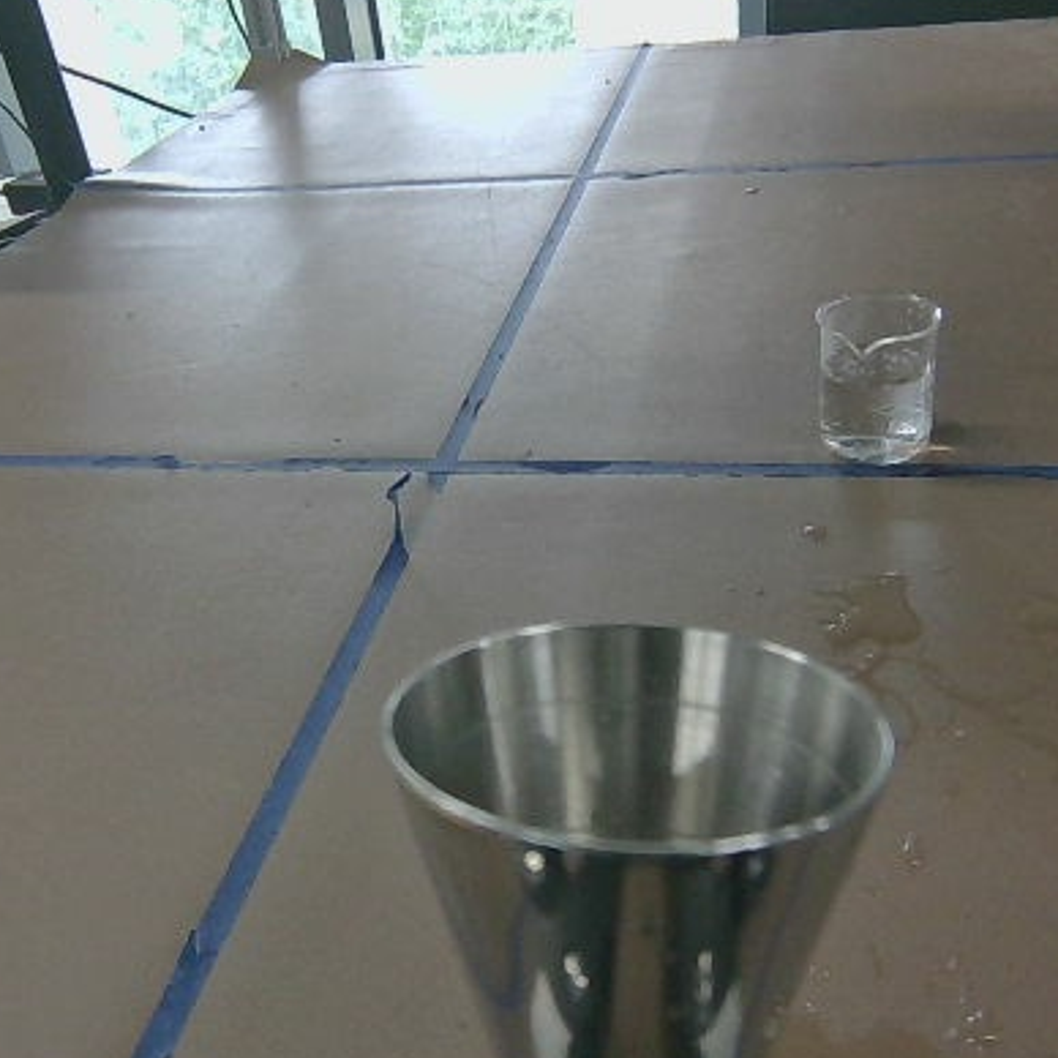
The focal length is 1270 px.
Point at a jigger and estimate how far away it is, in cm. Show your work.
Pixel: (661, 939)
Opposite edges: (434, 880), (838, 880)
Size in pixels = 838 - 434 = 404 px
Physical size ≈ 5.9 cm
Depth = focal length * physical size / size in pixels = 1270 * 5.9 / 404 = 18.5 cm
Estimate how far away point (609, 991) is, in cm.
17.8
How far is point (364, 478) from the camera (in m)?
0.568
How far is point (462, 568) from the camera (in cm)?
49.8
